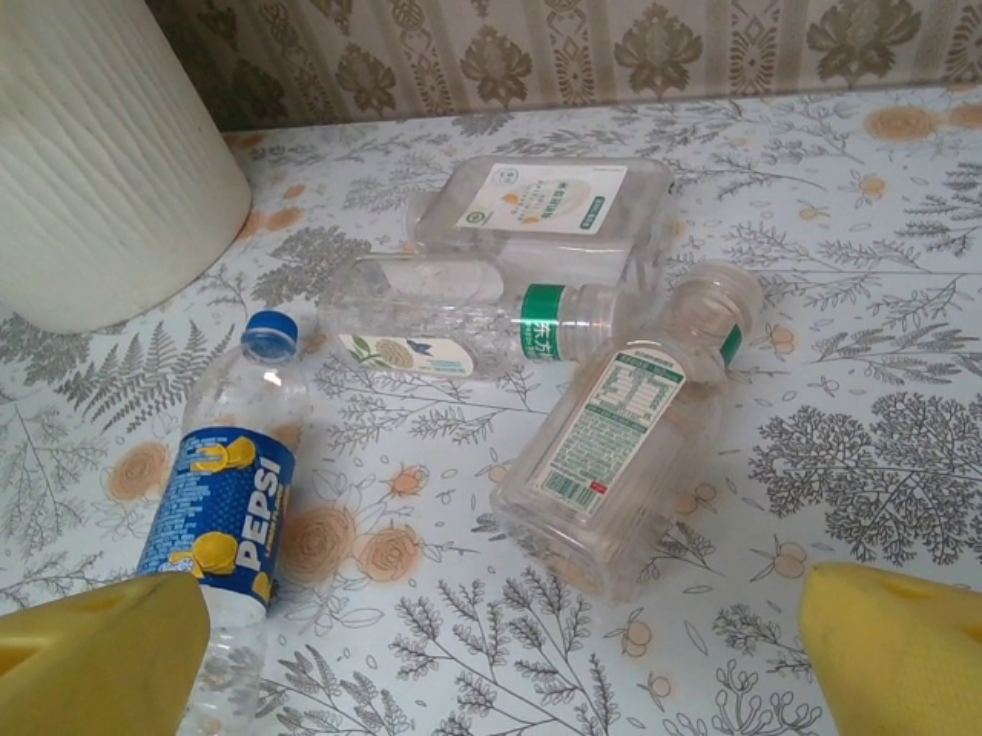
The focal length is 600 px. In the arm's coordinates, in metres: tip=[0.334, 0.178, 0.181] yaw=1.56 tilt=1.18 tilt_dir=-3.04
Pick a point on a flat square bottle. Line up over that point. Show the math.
Flat square bottle: at (545, 207)
Spot straight below the gripper: below the picture
Offset right in the picture ≈ 0.001 m
Offset up in the picture ≈ 0.257 m
Picture right, in the arm's axes = (cos(yaw), sin(yaw)) = (cos(1.56), sin(1.56)) = (0.011, 1.000)
Picture up, in the arm's axes = (-sin(yaw), cos(yaw)) = (-1.000, 0.011)
Move = offset right × picture right + offset up × picture up = 0.001 × (0.011, 1.000) + 0.257 × (-1.000, 0.011) = (-0.257, 0.004) m
Goal = tip + move = (0.334, 0.178) + (-0.257, 0.004) = (0.077, 0.182) m
Distance to move = √((-0.257)² + 0.004²) = 0.257 m
Already lined up (within 0.02 m)? 0.257 ≥ 0.02, so no
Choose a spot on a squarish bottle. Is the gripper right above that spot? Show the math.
Squarish bottle: at (614, 437)
Spot straight below the gripper: below the picture
Offset right in the picture ≈ 0.018 m
Offset up in the picture ≈ 0.095 m
Picture right, in the arm's axes = (cos(yaw), sin(yaw)) = (cos(1.56), sin(1.56)) = (0.011, 1.000)
Picture up, in the arm's axes = (-sin(yaw), cos(yaw)) = (-1.000, 0.011)
Move = offset right × picture right + offset up × picture up = 0.018 × (0.011, 1.000) + 0.095 × (-1.000, 0.011) = (-0.095, 0.019) m
Goal = tip + move = (0.334, 0.178) + (-0.095, 0.019) = (0.239, 0.197) m
Distance to move = √((-0.095)² + 0.019²) = 0.097 m
Lined up (within 0.02 m)? 0.097 ≥ 0.02, so no
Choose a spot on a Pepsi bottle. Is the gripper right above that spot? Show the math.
Pepsi bottle: at (223, 506)
Spot straight below the gripper: below the picture
Offset right in the picture ≈ -0.154 m
Offset up in the picture ≈ 0.093 m
Picture right, in the arm's axes = (cos(yaw), sin(yaw)) = (cos(1.56), sin(1.56)) = (0.011, 1.000)
Picture up, in the arm's axes = (-sin(yaw), cos(yaw)) = (-1.000, 0.011)
Move = offset right × picture right + offset up × picture up = -0.154 × (0.011, 1.000) + 0.093 × (-1.000, 0.011) = (-0.095, -0.153) m
Goal = tip + move = (0.334, 0.178) + (-0.095, -0.153) = (0.239, 0.025) m
Distance to move = √((-0.095)² + (-0.153)²) = 0.180 m
Lined up (within 0.02 m)? 0.180 ≥ 0.02, so no
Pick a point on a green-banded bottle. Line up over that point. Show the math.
Green-banded bottle: at (476, 322)
Spot straight below the gripper: below the picture
Offset right in the picture ≈ -0.040 m
Offset up in the picture ≈ 0.182 m
Picture right, in the arm's axes = (cos(yaw), sin(yaw)) = (cos(1.56), sin(1.56)) = (0.011, 1.000)
Picture up, in the arm's axes = (-sin(yaw), cos(yaw)) = (-1.000, 0.011)
Move = offset right × picture right + offset up × picture up = -0.040 × (0.011, 1.000) + 0.182 × (-1.000, 0.011) = (-0.182, -0.038) m
Goal = tip + move = (0.334, 0.178) + (-0.182, -0.038) = (0.152, 0.140) m
Distance to move = √((-0.182)² + (-0.038)²) = 0.186 m
Already lined up (within 0.02 m)? 0.186 ≥ 0.02, so no
